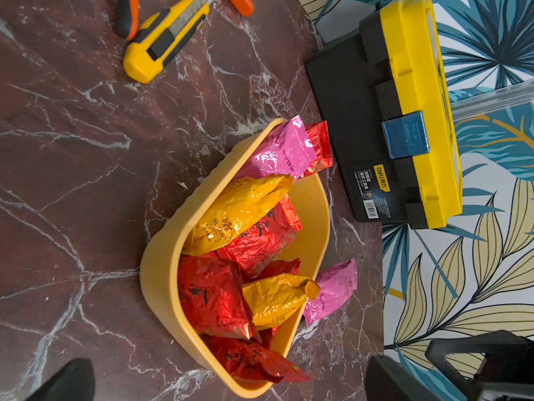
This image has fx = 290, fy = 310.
Should someone behind the camera, looking the same way, grab the shallow yellow plastic storage box seen at x=159, y=260 with their right or left hand to avoid reaching across their body?
left

Does the shallow yellow plastic storage box seen at x=159, y=260 come after or before the image centre in a left-to-right scan?
before

